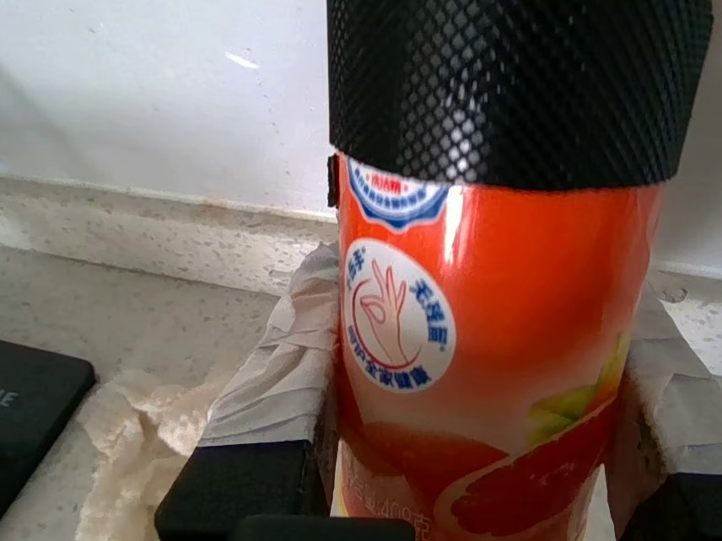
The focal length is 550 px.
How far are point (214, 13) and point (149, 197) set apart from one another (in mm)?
106

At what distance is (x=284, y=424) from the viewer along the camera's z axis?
9.1 cm

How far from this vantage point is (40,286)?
30.6 centimetres

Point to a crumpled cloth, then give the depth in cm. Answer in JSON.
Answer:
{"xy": [132, 434], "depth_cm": 22.9}

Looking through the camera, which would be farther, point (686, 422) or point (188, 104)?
point (188, 104)

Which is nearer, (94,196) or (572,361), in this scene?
(572,361)

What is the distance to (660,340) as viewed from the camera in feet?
0.34

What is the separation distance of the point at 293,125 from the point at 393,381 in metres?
0.15

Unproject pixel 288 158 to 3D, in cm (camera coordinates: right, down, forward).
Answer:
(-2.9, -4.6, 23.1)

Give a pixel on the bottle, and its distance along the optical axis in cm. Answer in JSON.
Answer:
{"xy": [495, 333], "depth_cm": 7.9}

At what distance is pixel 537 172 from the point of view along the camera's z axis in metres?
0.07

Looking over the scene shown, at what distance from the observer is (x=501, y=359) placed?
0.08 meters

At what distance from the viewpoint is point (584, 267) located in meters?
0.07

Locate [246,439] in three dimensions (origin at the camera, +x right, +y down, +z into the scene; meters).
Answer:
(-0.018, 0.027, 0.088)

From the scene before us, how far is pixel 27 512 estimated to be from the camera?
0.22 metres

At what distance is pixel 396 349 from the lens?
0.291ft

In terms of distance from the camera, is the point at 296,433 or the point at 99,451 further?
the point at 99,451

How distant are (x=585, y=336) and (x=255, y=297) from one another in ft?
0.70

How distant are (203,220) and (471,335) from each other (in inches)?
7.89
